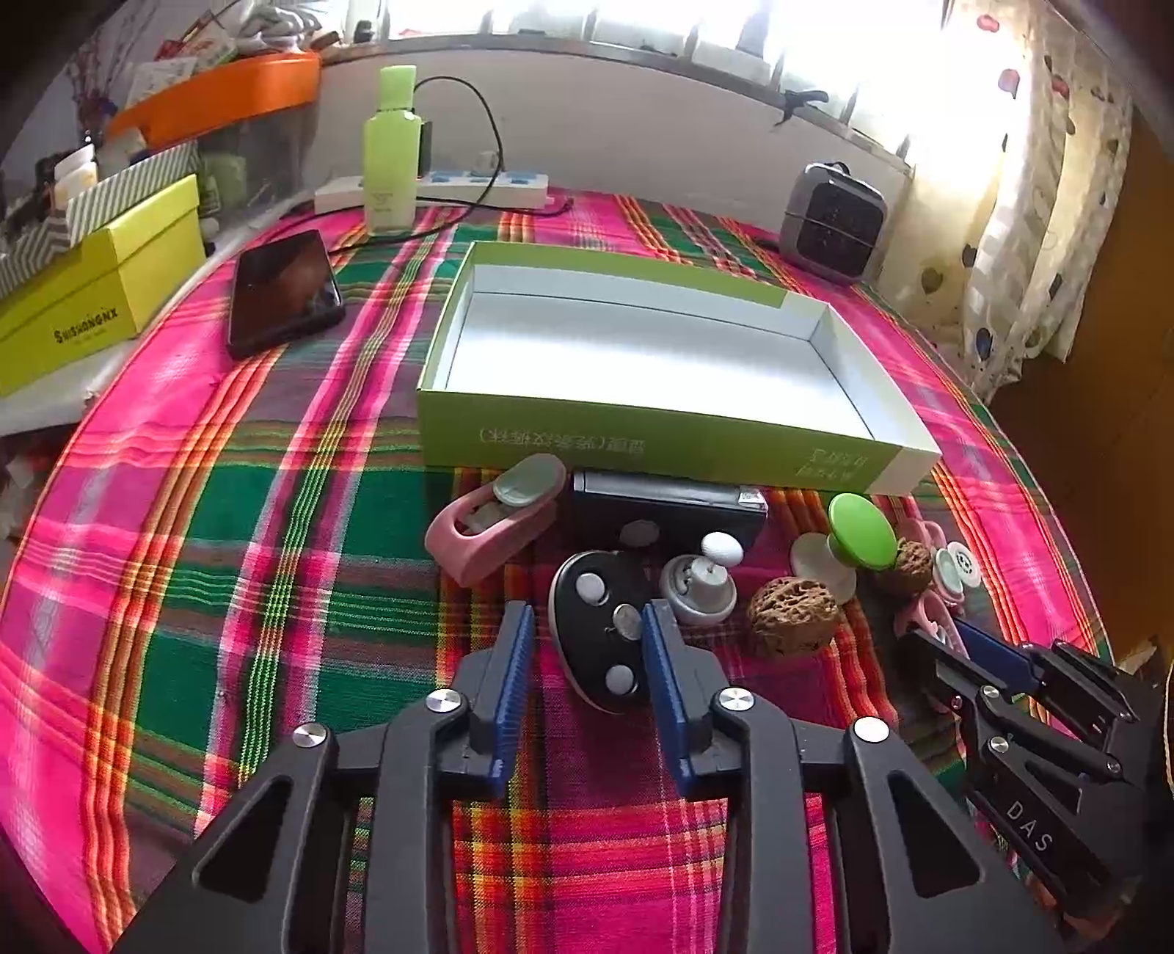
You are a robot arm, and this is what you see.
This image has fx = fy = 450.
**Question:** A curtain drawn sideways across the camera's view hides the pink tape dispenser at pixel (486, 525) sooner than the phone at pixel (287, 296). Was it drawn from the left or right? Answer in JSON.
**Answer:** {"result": "right"}

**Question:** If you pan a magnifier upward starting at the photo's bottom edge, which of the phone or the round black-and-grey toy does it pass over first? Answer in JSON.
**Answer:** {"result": "the round black-and-grey toy"}

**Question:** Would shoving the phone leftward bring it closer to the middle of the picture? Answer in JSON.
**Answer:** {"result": "no"}

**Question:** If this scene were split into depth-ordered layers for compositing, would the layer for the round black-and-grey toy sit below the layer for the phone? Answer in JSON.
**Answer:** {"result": "no"}

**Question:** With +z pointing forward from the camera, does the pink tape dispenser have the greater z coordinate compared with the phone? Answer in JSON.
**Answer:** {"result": "no"}

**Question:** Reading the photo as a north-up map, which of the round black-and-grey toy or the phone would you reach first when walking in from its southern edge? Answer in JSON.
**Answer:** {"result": "the round black-and-grey toy"}

